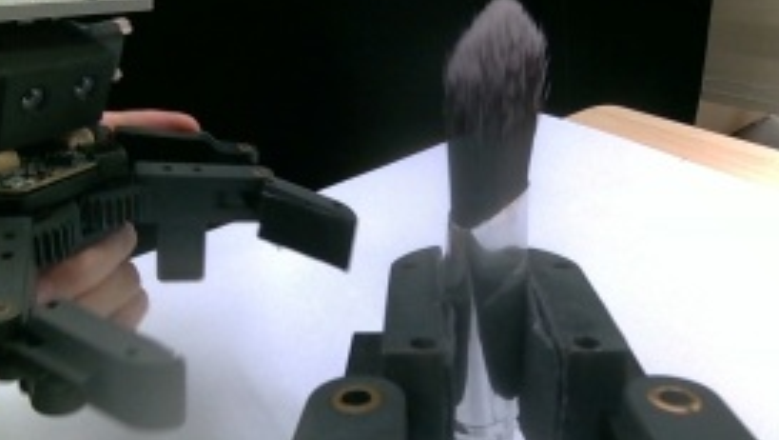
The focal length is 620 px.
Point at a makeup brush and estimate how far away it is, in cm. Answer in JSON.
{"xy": [497, 58], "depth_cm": 7.3}
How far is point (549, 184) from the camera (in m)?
0.48
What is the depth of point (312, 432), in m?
0.06
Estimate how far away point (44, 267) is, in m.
0.18
